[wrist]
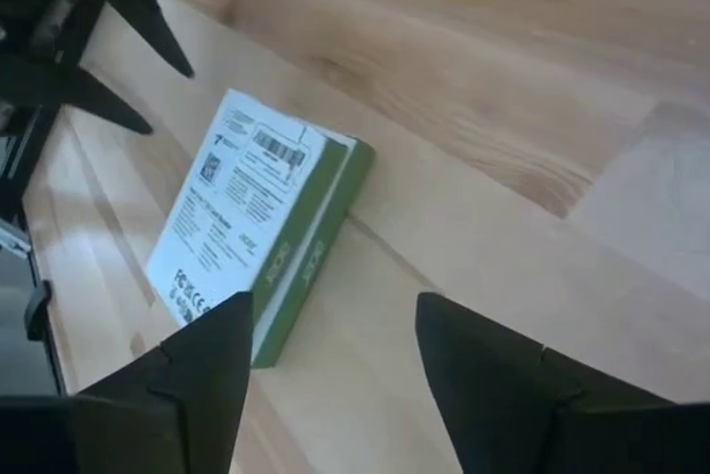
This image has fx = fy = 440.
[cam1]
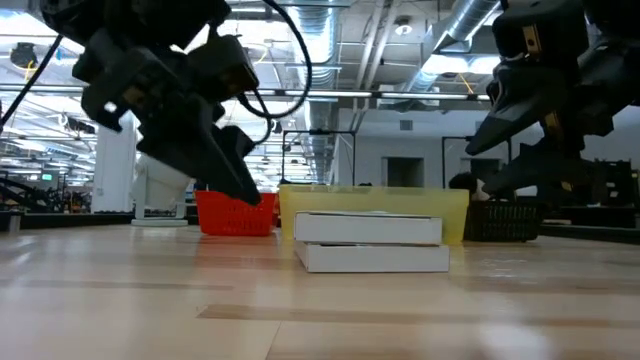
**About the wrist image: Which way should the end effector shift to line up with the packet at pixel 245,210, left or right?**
Left

